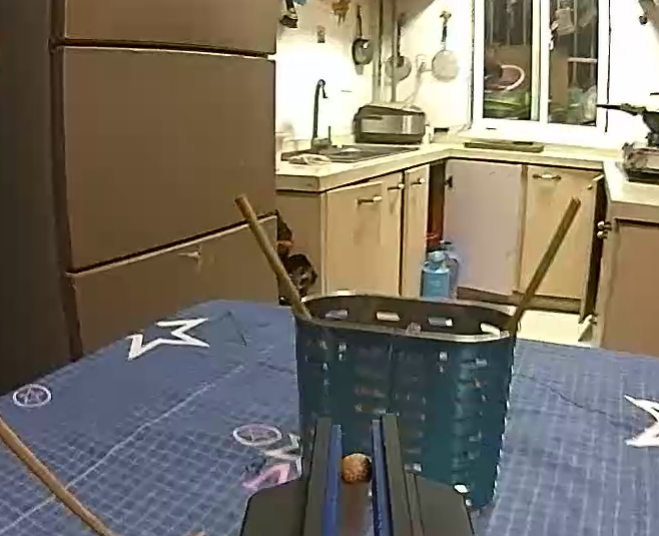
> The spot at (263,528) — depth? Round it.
About 0.09 metres
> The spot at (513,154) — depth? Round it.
About 2.88 metres
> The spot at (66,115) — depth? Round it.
About 0.84 metres
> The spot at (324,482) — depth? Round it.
About 0.10 metres
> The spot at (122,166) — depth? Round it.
About 0.95 metres
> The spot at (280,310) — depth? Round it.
About 0.85 metres
